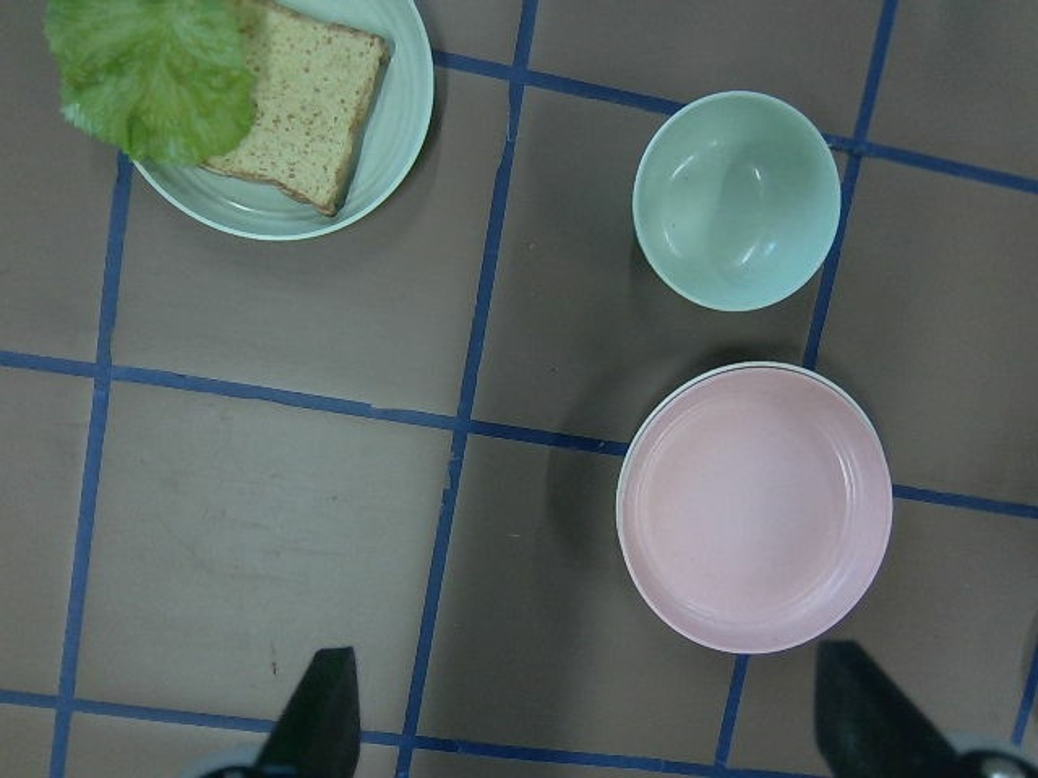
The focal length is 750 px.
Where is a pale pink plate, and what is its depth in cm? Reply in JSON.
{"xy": [754, 501], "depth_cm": 55.5}
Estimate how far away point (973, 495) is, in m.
0.578
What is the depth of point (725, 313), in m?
0.543
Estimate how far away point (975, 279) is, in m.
0.557
